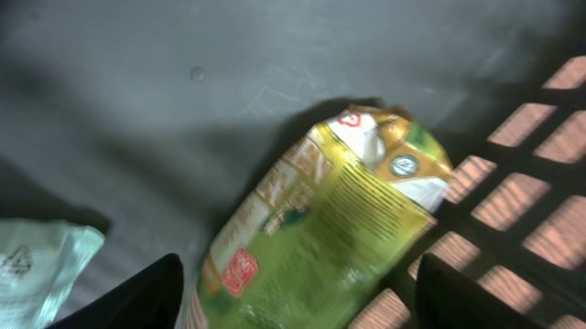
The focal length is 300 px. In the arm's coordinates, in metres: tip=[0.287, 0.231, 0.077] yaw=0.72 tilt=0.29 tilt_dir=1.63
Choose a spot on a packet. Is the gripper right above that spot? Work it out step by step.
Packet: at (320, 231)
Where the gripper would land: (282, 240)
Gap right in the picture ≈ 0.015 m
Gap up in the picture ≈ 0.003 m
Picture right, in the arm's axes = (cos(yaw), sin(yaw)) = (cos(0.72), sin(0.72)) = (0.752, 0.659)
Picture up, in the arm's axes = (-sin(yaw), cos(yaw)) = (-0.659, 0.752)
Move = gap right * picture right + gap up * picture up = 0.015 * (0.752, 0.659) + 0.003 * (-0.659, 0.752) = (0.009, 0.012) m
Target = tip + move = (0.287, 0.231) + (0.009, 0.012) = (0.296, 0.243) m
Distance to move = sqrt(0.009^2 + 0.012^2) = 0.015 m
Lined up (within 0.02 m)? 0.015 < 0.02, so yes
